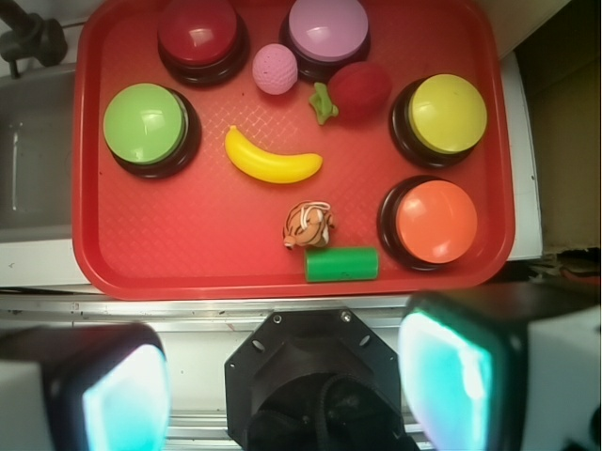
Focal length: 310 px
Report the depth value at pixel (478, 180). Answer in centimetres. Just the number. 29.4
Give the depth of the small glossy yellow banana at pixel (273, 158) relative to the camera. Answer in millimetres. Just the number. 269
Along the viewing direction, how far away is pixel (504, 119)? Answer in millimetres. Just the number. 283
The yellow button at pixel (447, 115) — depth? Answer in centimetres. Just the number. 26.2
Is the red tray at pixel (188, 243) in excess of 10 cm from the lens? Yes.
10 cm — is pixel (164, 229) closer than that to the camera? No.
